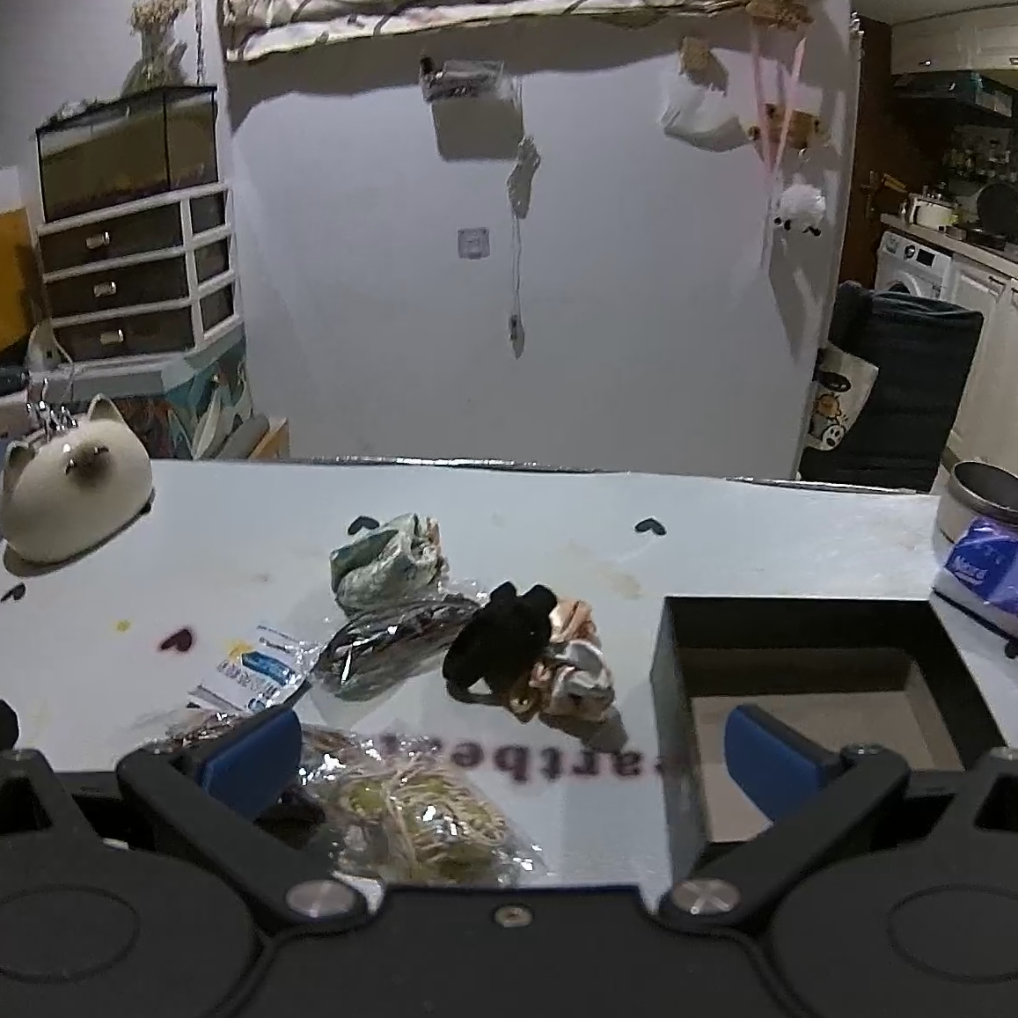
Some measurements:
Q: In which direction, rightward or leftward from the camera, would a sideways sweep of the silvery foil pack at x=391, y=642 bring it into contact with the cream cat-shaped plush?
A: Leftward.
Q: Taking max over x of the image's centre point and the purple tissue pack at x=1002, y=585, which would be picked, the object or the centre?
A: The object.
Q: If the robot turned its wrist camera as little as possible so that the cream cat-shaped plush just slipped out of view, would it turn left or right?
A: Right.
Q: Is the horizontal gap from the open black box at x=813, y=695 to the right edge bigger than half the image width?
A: No.
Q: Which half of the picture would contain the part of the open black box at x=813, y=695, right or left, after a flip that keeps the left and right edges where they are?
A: Right.
